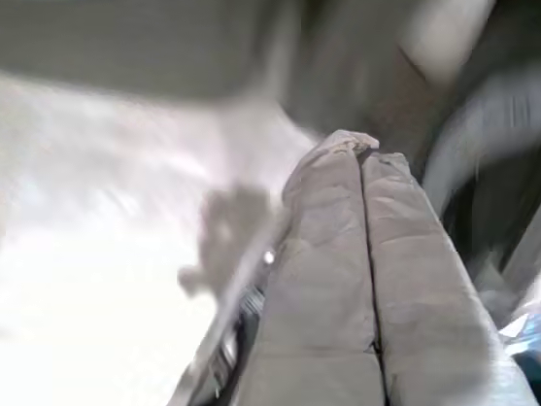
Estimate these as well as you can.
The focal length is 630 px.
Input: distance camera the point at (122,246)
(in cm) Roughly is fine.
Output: Roughly 92 centimetres
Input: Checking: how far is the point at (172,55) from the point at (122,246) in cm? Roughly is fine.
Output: Roughly 29 centimetres
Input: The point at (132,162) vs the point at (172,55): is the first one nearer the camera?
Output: No
